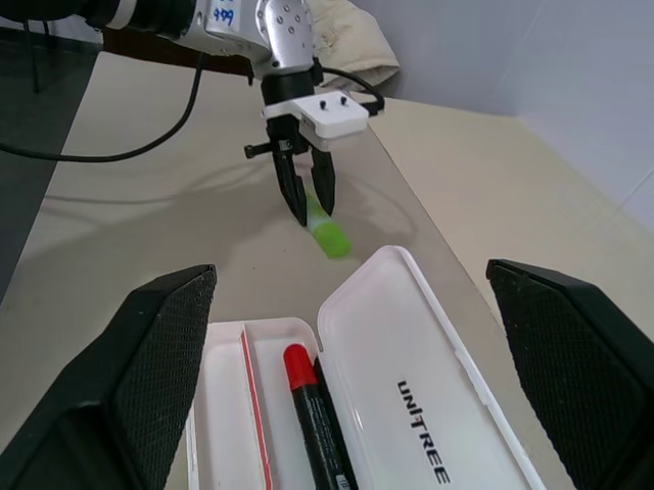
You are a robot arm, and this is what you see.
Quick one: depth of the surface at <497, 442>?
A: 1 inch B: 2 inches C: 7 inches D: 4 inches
C
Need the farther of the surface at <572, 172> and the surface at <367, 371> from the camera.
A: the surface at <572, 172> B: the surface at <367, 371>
A
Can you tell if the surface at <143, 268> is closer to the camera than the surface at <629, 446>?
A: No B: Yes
A
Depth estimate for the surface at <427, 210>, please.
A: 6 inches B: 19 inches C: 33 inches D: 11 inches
B
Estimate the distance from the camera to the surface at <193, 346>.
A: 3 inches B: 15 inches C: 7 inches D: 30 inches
A
